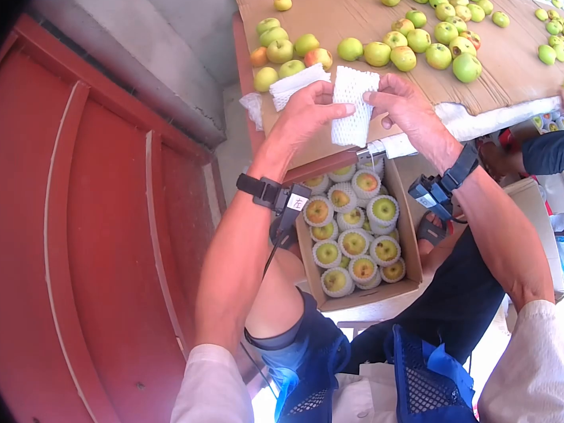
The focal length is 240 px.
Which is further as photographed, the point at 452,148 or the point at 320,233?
the point at 320,233

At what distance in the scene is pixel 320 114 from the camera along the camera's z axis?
0.305 meters

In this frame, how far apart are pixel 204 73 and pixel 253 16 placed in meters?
0.385

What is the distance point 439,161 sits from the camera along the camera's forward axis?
260 mm

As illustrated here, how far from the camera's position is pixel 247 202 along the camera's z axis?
0.309m

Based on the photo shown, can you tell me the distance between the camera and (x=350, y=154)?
443 millimetres

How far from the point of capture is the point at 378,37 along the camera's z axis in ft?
1.530

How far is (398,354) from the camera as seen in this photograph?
285mm

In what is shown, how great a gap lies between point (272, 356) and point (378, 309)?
1.597ft

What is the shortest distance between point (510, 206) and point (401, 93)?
0.708ft

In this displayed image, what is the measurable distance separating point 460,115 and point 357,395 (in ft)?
1.784

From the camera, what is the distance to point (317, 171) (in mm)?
455

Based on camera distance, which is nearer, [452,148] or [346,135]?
[452,148]

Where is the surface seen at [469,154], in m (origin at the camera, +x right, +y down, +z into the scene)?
(0.226, -0.075, 0.227)

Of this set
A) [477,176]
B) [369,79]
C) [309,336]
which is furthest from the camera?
[309,336]

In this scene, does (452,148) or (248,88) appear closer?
(452,148)

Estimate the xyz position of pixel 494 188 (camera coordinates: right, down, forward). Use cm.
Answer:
(25.9, -3.2, 21.6)

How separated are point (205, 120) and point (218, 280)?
29.84 inches

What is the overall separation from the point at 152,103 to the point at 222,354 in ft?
2.482

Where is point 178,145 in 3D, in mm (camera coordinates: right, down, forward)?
(-371, -229, 777)

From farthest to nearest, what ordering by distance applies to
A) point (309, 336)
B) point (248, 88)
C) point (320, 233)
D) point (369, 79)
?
1. point (320, 233)
2. point (248, 88)
3. point (309, 336)
4. point (369, 79)

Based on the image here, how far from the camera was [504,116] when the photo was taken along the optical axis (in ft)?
1.098

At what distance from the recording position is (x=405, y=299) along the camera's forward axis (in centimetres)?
70.3
